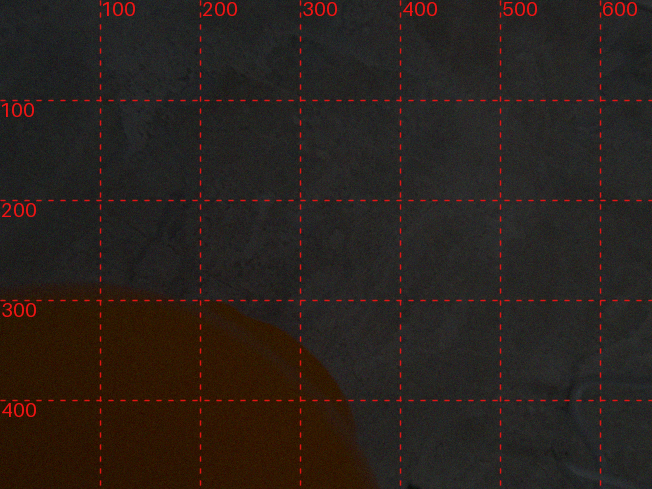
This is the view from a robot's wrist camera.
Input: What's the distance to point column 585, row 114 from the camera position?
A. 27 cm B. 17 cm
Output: B.
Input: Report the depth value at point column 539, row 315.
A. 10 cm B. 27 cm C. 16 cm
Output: C.
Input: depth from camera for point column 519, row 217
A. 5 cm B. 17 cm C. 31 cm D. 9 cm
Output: B.
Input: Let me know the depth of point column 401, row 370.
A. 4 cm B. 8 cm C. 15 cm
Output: C.
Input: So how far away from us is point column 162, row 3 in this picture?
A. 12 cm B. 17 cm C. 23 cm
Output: B.
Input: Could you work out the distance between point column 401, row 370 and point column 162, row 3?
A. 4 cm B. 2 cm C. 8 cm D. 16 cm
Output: D.
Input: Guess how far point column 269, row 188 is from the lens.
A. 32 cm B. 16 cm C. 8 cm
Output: B.
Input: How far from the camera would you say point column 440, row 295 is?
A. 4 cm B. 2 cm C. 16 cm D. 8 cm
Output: C.
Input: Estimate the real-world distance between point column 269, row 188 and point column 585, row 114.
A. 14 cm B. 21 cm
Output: A.
